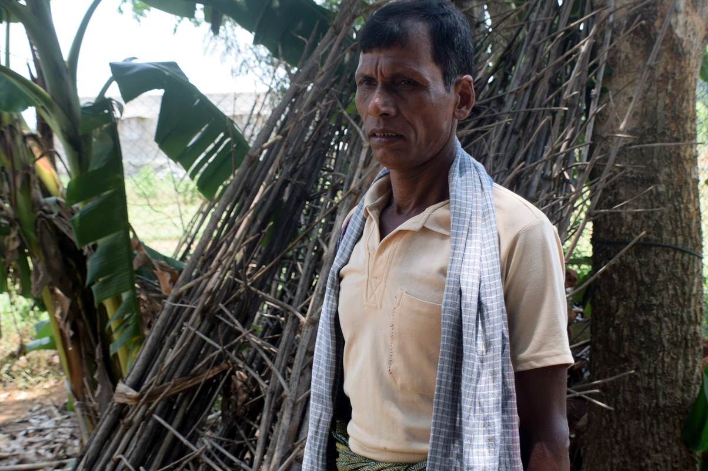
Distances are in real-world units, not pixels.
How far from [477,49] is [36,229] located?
229 cm

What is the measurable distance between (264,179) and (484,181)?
151cm

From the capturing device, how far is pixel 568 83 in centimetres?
251

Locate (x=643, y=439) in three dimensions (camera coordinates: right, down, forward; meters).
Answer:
(1.10, 0.78, 2.48)

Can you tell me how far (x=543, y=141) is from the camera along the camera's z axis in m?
2.62

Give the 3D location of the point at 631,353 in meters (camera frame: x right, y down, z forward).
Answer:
(1.05, 0.45, 2.49)

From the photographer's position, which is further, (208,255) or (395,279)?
(208,255)

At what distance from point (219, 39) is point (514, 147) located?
9.49ft

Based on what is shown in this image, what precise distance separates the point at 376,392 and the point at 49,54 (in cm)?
275

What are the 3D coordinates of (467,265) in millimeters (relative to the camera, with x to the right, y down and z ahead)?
(183, 50, 1079)

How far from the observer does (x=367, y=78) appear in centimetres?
124

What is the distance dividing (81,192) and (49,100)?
511 mm

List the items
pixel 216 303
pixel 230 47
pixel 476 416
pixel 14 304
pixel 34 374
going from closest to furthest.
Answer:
1. pixel 476 416
2. pixel 216 303
3. pixel 14 304
4. pixel 230 47
5. pixel 34 374

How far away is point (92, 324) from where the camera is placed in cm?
356

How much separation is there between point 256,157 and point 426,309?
1609 mm

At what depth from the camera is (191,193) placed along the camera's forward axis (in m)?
4.91

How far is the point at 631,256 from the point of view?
8.20ft

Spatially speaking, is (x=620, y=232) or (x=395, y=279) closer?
(x=395, y=279)

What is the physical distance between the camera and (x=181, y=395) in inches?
93.4

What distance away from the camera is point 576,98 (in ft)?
8.43

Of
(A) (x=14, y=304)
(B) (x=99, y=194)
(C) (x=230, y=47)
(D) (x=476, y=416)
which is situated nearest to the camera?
(D) (x=476, y=416)

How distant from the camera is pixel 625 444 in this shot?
2.51 metres

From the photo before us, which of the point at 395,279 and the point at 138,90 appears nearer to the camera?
the point at 395,279
